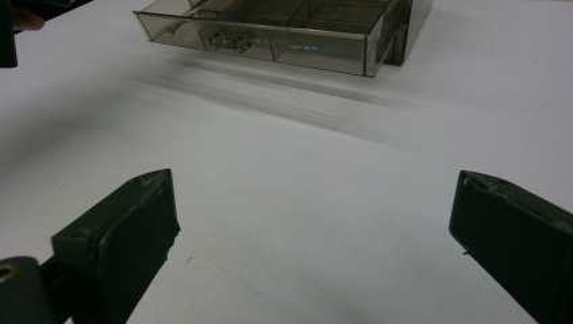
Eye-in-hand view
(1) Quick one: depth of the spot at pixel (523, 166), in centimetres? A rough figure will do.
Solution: approx. 17 centimetres
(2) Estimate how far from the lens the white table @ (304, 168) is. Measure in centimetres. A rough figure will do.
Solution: approx. 19 centimetres
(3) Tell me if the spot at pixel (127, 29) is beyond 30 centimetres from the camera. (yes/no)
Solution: yes
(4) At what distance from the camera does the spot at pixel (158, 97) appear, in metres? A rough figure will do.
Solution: approx. 0.28 metres
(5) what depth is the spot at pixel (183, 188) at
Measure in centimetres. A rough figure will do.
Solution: approx. 19 centimetres
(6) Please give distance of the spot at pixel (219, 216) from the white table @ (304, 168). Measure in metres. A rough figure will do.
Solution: approx. 0.06 metres
